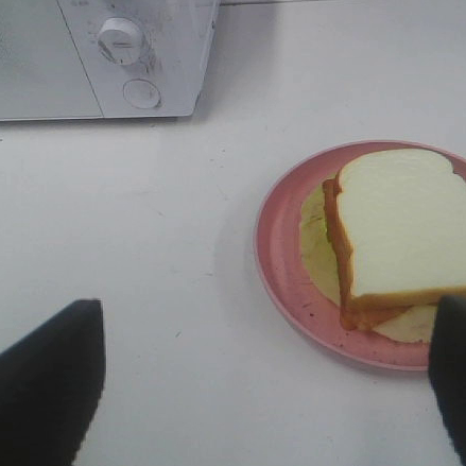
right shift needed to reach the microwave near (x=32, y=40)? Nope.
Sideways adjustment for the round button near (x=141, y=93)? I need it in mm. Left by 112 millimeters.
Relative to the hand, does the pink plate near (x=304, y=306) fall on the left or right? Right.
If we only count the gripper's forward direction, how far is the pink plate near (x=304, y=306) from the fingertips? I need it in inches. About 9.4 inches.
